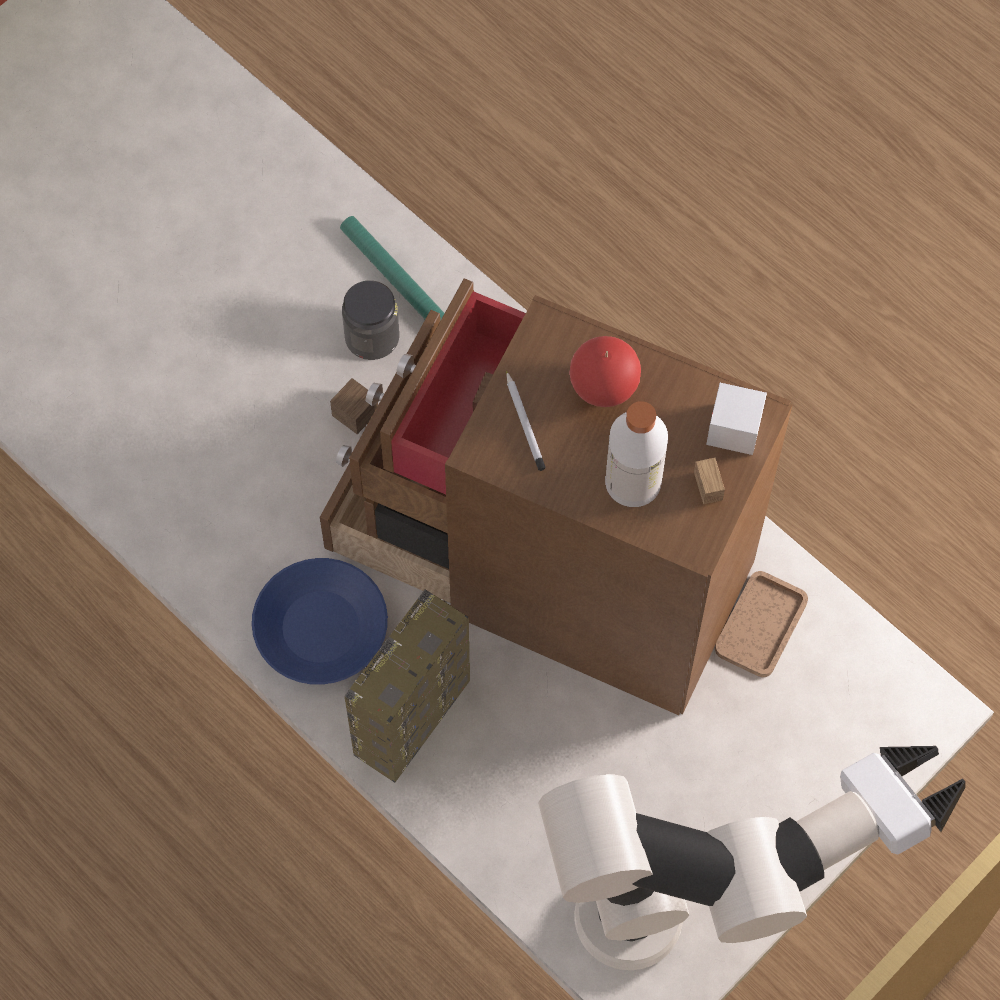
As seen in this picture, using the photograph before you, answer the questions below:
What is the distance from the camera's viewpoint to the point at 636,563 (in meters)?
2.694

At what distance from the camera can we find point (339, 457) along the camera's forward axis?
3104 millimetres

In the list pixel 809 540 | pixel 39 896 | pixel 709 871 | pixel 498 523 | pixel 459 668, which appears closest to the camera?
pixel 709 871

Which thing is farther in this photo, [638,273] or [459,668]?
[638,273]

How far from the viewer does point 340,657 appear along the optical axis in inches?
120.54

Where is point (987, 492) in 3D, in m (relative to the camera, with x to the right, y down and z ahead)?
(0.771, -0.012, 3.986)

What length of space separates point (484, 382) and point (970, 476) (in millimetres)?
1418

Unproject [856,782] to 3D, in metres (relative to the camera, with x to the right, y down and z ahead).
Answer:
(0.377, 0.299, 2.669)

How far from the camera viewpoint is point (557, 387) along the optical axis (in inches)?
107.57

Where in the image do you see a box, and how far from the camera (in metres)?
(409,685), 2.829 metres

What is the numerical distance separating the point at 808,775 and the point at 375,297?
799 millimetres

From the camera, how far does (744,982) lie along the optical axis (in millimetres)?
3663

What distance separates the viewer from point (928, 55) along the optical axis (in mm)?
4326

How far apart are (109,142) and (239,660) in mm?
766

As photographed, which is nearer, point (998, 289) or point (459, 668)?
point (459, 668)

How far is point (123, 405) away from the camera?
3.207m

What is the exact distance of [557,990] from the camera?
3657 mm

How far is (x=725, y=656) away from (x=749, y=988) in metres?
0.801

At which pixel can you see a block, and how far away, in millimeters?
(352, 406), 3160 millimeters
